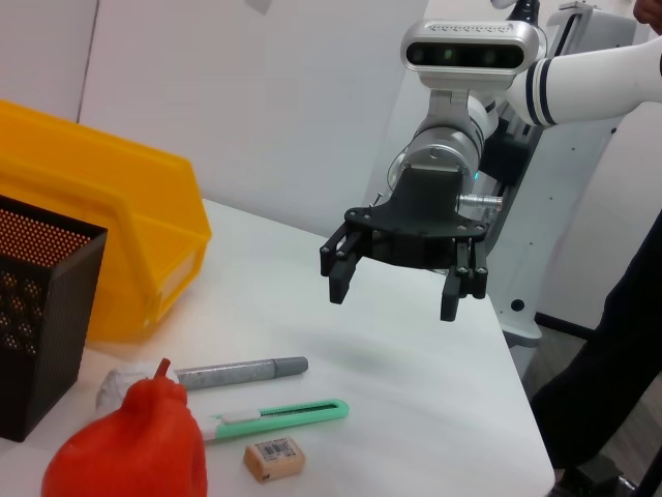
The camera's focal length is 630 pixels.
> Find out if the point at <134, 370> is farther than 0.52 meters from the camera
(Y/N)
N.
